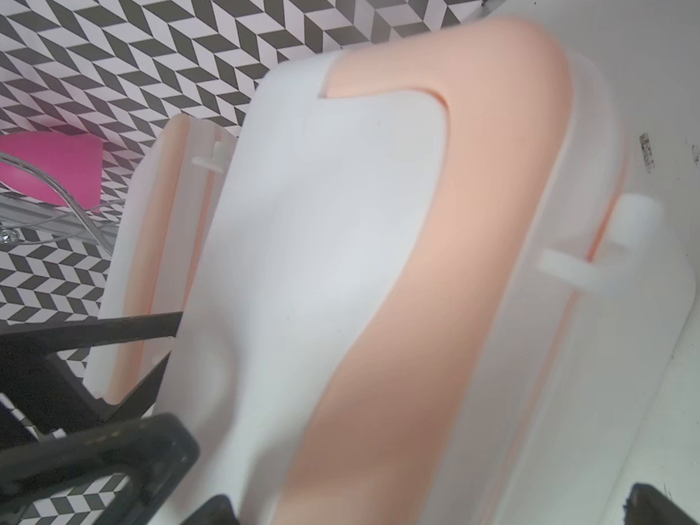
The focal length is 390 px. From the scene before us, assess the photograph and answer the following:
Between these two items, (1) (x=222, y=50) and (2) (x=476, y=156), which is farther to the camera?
(1) (x=222, y=50)

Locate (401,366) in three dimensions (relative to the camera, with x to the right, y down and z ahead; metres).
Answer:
(0.012, 0.021, 0.079)

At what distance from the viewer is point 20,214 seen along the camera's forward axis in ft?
2.269

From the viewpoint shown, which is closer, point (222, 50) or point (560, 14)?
point (560, 14)

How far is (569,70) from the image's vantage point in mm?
76

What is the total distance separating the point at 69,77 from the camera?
0.445m

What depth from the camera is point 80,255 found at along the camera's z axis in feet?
2.441

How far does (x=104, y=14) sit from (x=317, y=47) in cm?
18.1

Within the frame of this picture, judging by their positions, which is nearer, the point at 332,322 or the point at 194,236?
the point at 332,322

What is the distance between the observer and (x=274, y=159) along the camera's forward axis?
0.143 m

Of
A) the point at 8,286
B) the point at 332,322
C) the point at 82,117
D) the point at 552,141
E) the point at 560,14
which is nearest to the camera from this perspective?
the point at 552,141

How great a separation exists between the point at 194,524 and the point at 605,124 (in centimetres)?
11.9

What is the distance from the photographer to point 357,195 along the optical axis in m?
0.102

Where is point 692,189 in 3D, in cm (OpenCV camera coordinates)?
(16.3, -3.3, 16.4)

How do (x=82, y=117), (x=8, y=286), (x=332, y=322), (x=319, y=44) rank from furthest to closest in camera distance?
(x=8, y=286), (x=82, y=117), (x=319, y=44), (x=332, y=322)

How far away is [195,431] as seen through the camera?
133 millimetres

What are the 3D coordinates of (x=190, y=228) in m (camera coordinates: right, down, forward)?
(-0.104, -0.019, 0.275)

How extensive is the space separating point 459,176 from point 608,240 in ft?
0.114

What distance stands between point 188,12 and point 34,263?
54.3 cm

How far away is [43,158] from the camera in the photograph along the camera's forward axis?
48.0 cm

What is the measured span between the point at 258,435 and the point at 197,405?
4.3 centimetres

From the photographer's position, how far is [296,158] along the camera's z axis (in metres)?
0.131

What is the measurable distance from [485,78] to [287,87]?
0.085m
